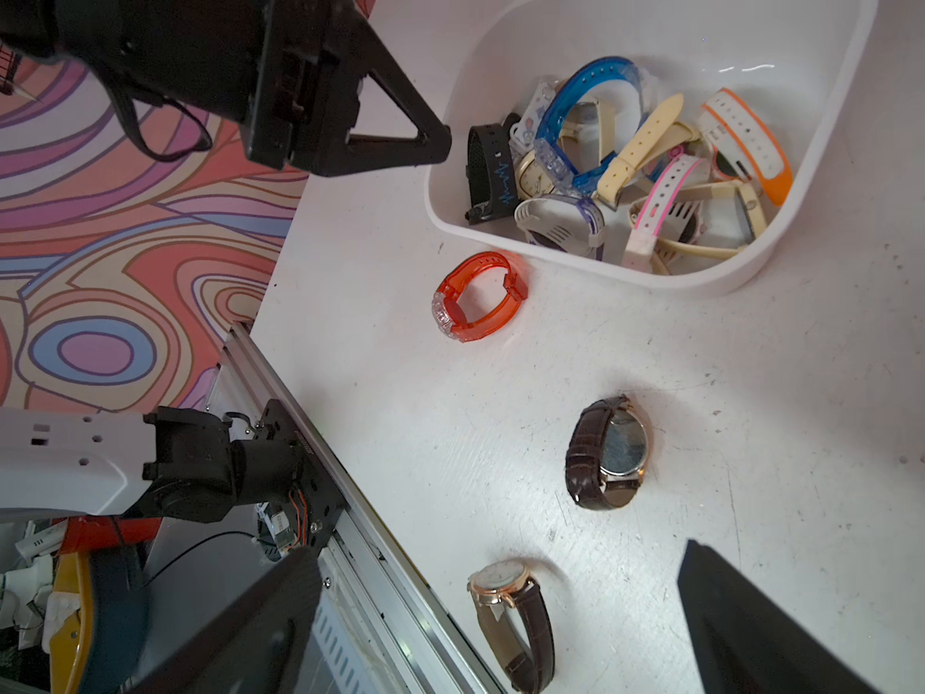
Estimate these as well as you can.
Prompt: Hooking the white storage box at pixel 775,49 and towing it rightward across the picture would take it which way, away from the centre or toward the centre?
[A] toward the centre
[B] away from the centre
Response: B

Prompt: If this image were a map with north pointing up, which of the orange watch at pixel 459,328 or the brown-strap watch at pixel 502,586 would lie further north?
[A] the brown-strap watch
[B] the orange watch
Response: B

